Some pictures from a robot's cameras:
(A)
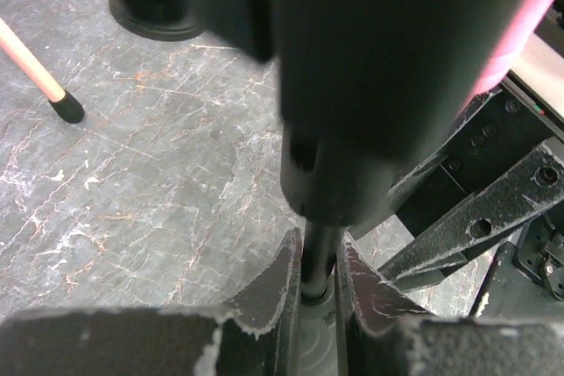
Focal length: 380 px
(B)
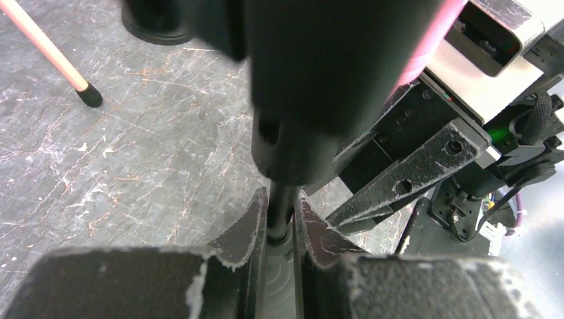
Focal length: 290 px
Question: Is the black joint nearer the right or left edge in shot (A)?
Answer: left

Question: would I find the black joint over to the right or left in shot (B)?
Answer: left

